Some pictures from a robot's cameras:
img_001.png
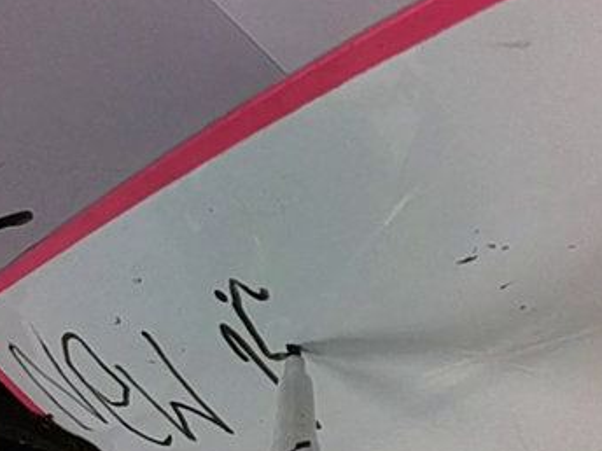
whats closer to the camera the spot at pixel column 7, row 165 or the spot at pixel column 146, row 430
the spot at pixel column 146, row 430
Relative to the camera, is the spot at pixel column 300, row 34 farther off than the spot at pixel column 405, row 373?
yes
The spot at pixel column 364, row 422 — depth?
16.2 cm
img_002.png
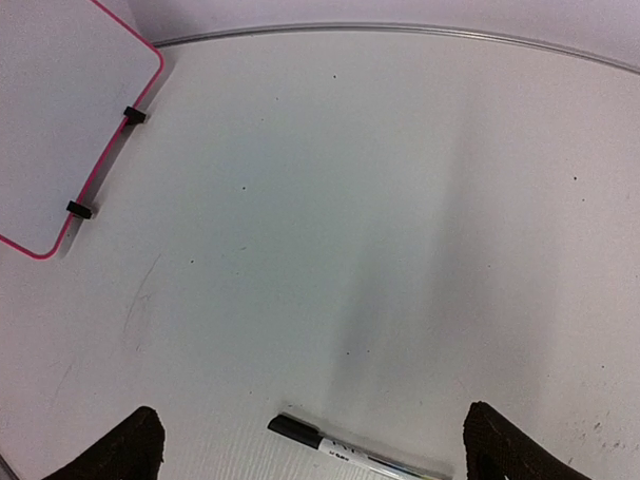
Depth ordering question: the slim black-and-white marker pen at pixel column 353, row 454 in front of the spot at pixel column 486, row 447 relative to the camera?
no
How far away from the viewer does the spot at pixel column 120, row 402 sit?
29.1 cm
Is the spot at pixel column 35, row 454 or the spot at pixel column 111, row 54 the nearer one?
the spot at pixel column 35, row 454
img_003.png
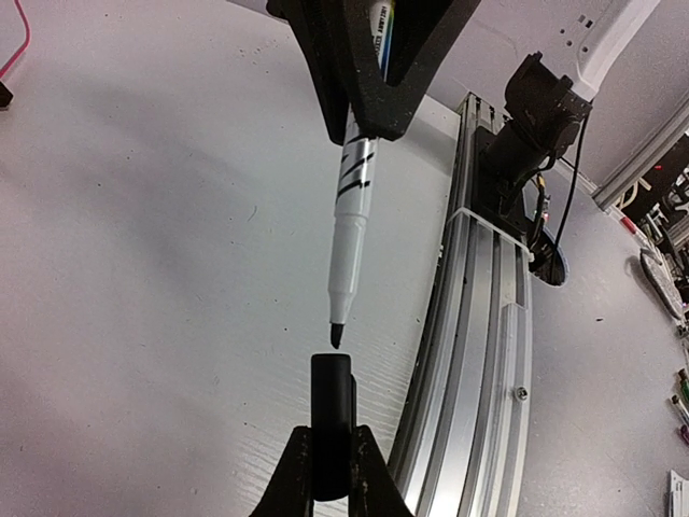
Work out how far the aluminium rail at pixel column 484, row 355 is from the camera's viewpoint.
25.1 cm
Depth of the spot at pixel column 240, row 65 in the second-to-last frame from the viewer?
45.4 cm
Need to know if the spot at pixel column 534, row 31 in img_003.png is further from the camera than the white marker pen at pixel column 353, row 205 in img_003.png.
yes
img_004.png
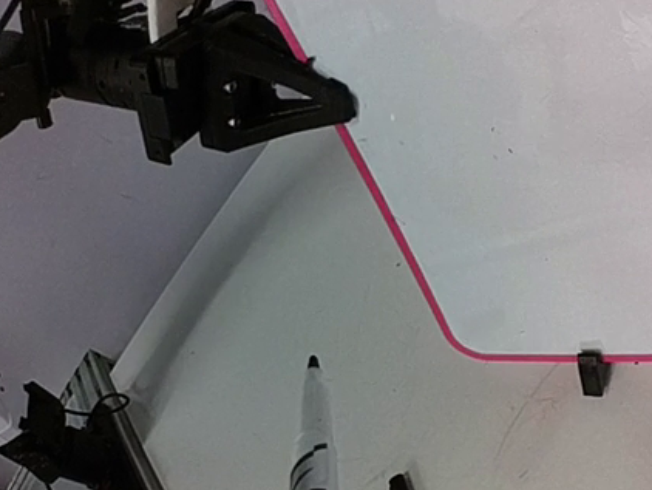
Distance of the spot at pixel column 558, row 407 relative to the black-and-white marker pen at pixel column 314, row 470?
26.8 cm
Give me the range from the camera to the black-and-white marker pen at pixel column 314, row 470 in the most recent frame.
10.2 cm
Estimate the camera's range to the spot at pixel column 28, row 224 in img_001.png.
65.8 cm
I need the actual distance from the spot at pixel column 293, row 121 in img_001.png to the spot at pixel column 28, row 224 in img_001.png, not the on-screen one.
63.0 cm
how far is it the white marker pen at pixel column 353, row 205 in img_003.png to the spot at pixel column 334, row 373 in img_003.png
4.5 cm
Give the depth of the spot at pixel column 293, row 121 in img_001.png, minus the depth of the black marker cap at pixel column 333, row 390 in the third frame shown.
2.2 cm
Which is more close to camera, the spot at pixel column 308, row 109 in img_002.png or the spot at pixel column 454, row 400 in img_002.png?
the spot at pixel column 454, row 400 in img_002.png
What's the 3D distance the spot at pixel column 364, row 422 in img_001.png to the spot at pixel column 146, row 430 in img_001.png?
8.7 cm
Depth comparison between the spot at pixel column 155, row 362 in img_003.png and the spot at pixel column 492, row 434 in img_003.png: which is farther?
the spot at pixel column 492, row 434 in img_003.png
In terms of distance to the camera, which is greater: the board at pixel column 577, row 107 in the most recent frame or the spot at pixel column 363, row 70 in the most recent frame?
the spot at pixel column 363, row 70 in the most recent frame
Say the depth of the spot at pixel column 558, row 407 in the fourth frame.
31.3 cm
